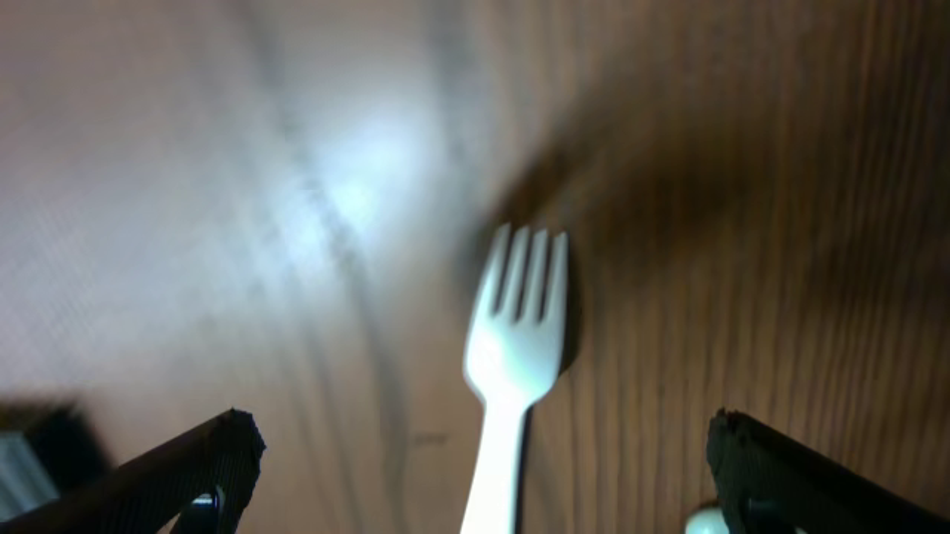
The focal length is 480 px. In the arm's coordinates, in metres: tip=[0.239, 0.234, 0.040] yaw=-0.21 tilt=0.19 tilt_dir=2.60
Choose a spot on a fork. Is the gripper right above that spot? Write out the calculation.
Fork: at (515, 331)
Where the gripper would land: (503, 332)
Error right in the image ≈ 0.003 m
Error up in the image ≈ 0.000 m
Image right, in the arm's axes = (cos(yaw), sin(yaw)) = (cos(-0.21), sin(-0.21)) = (0.978, -0.208)
Image up, in the arm's axes = (-sin(yaw), cos(yaw)) = (0.208, 0.978)
Move = error right * image right + error up * image up = 0.003 * (0.978, -0.208) + 0.000 * (0.208, 0.978) = (0.003, -0.001) m
Target = tip + move = (0.239, 0.234) + (0.003, -0.001) = (0.242, 0.233) m
Length of the move = sqrt(0.003^2 + (-0.001)^2) = 0.003 m
Lined up (within 0.02 m)? 0.003 < 0.02, so yes
